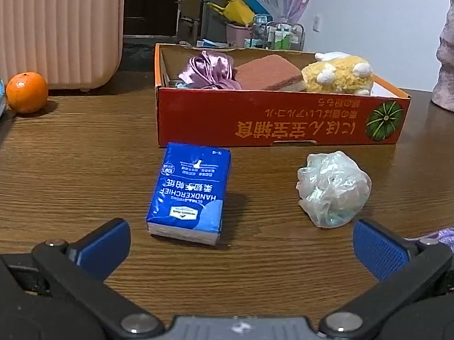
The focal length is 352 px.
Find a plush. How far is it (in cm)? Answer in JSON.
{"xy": [339, 74], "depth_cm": 41.9}
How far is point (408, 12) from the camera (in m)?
1.14
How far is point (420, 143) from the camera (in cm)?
48.3
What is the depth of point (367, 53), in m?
1.43
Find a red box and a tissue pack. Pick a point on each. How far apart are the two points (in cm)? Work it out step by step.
Red box: pixel (278, 123), depth ≈ 40.2 cm
Tissue pack: pixel (191, 193), depth ≈ 25.7 cm
Difference across the image ≈ 9.7 cm
Depth difference = 40.2 − 25.7 = 14.5 cm
Straight-line distance = √(difference across the image² + depth difference²) = √(9.7² + 14.5²) = 17.4 cm
